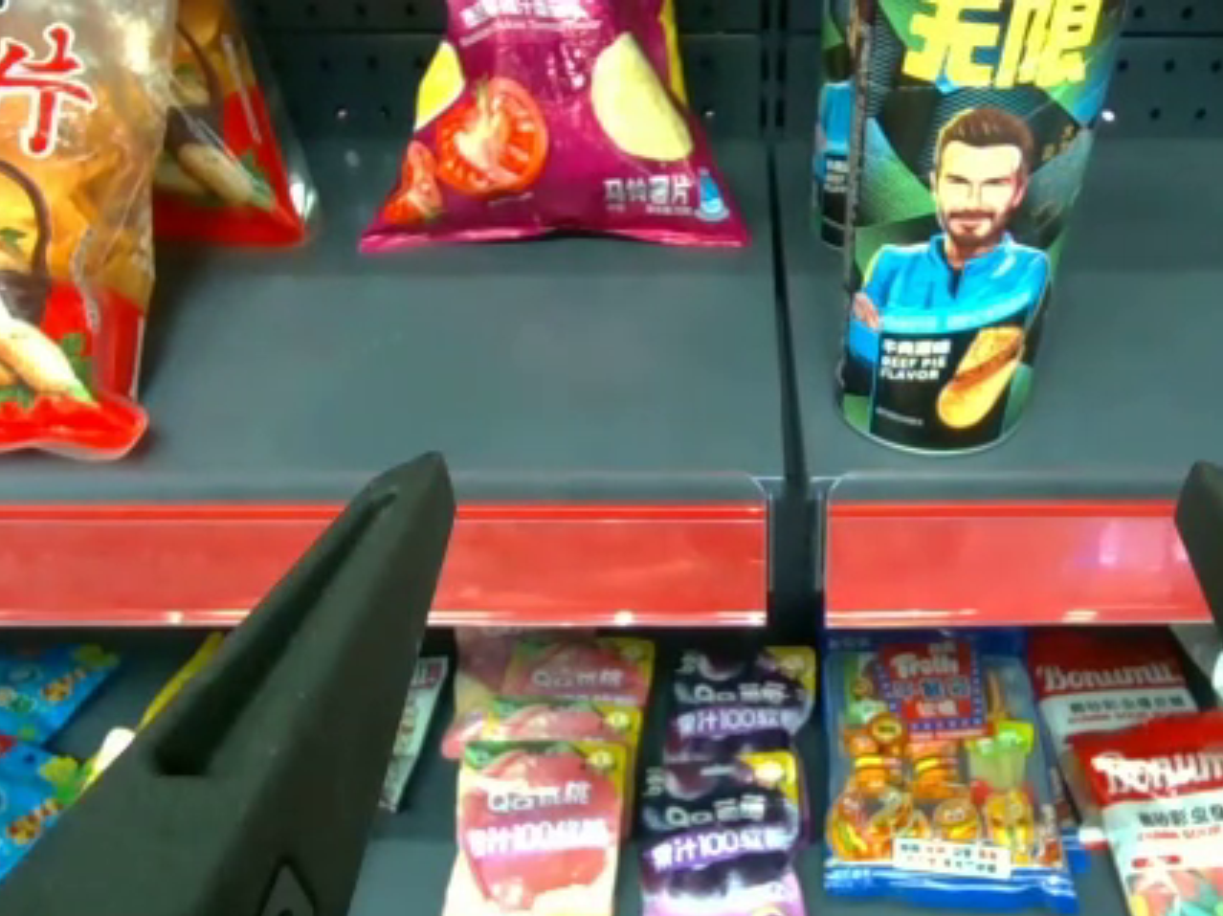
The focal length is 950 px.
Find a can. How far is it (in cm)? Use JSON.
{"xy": [977, 70], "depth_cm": 22.5}
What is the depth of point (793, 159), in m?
0.486
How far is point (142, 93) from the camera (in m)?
0.348
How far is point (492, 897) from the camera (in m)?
0.601
